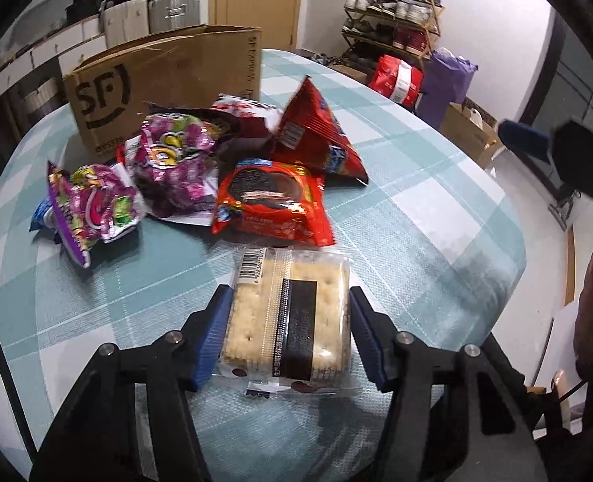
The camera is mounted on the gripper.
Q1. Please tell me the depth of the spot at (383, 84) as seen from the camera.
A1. Depth: 821mm.

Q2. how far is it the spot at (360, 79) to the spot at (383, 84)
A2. Close to 638mm.

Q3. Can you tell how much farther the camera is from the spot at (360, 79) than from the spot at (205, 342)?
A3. Depth difference is 1229mm.

